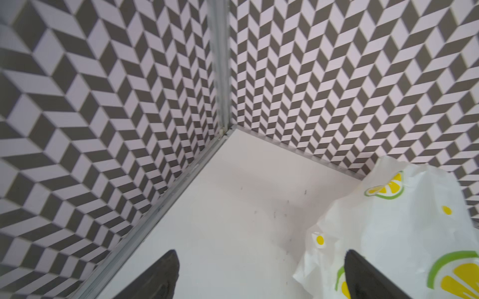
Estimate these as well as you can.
Distance from the jaw tips to the plastic bag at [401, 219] along the approach axis?
Approx. 10.8 cm

Figure out whether the plastic bag lies left or right of the hand.
Right

